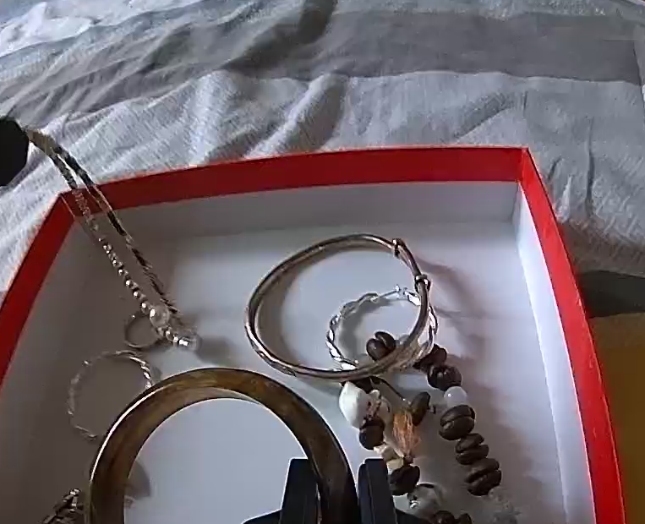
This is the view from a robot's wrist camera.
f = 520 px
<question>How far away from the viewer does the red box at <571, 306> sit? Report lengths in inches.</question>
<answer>That's 5.6 in.</answer>
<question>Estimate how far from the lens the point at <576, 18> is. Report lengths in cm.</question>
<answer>Estimated at 40.2 cm.</answer>
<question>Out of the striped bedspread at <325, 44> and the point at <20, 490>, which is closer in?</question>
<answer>The point at <20, 490> is nearer the lens.</answer>
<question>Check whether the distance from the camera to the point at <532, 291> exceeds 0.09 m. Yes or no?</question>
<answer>Yes</answer>
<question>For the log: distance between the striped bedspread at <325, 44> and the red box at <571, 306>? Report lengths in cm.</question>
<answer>About 30.7 cm apart.</answer>
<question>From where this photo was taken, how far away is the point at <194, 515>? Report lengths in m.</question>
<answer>Its depth is about 0.148 m.</answer>
